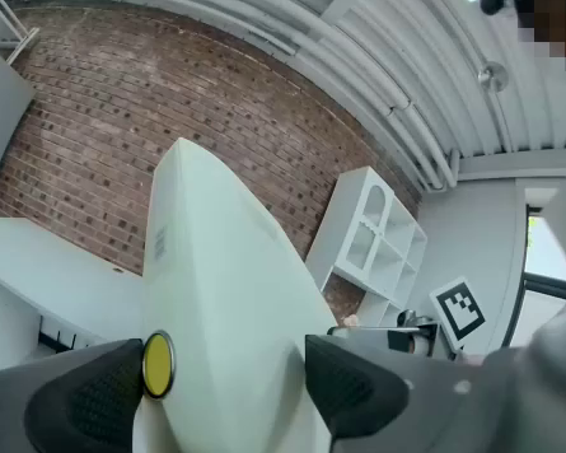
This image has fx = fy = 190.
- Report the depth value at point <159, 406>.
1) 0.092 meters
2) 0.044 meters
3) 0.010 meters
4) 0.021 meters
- 2
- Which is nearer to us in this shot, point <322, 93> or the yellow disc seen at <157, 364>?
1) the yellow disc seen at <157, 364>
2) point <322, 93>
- 1
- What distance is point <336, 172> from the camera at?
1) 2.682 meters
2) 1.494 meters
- 2
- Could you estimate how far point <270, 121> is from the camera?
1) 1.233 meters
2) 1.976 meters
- 1
